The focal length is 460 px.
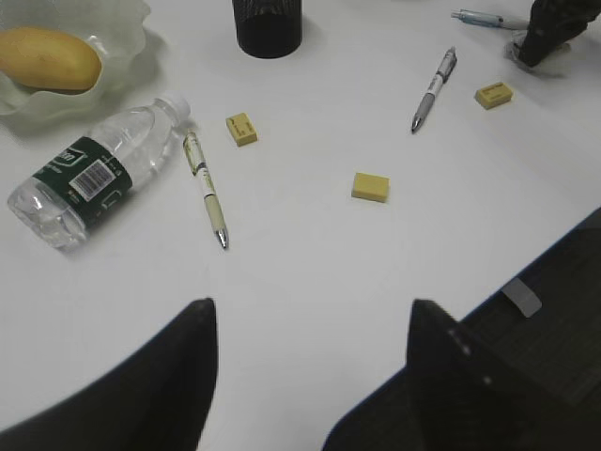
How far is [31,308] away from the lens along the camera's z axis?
0.361 meters

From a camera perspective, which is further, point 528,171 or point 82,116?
point 82,116

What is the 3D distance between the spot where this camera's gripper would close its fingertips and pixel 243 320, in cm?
24.3

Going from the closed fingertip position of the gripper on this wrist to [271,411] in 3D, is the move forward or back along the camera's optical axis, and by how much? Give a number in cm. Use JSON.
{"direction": "forward", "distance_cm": 19.6}

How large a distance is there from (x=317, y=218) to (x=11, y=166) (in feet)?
0.974

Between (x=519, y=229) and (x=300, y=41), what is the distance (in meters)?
0.326

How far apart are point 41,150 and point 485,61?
48.2 centimetres

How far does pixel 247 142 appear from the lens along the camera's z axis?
458mm

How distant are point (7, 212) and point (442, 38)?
0.499 meters

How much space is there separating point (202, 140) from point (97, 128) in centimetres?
9.8

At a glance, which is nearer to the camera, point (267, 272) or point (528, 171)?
point (267, 272)

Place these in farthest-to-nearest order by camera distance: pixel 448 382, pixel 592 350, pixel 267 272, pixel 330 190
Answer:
1. pixel 592 350
2. pixel 330 190
3. pixel 267 272
4. pixel 448 382

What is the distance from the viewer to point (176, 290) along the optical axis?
368 mm

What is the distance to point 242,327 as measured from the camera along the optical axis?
35.0 centimetres

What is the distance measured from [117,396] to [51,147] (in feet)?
1.473

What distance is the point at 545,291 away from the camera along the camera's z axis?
1085 millimetres

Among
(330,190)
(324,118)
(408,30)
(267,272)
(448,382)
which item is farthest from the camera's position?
(408,30)

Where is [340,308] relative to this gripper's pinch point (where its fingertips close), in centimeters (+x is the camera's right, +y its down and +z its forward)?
(2.9, 4.6, 23.8)

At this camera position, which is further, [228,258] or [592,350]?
[592,350]

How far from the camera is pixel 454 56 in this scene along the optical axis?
521mm

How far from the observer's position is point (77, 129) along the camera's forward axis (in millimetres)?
472

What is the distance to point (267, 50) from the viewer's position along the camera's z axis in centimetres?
52.9

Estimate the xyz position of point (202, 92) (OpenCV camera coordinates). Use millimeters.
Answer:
(-107, -126, 504)

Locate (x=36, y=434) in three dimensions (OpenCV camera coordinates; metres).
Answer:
(-0.036, 0.031, 0.063)

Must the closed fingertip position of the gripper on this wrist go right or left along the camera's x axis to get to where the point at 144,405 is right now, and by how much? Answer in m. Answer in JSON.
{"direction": "left", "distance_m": 0.027}

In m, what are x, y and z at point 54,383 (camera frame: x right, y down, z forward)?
(-0.173, 0.124, 0.328)

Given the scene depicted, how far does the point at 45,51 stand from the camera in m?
0.465
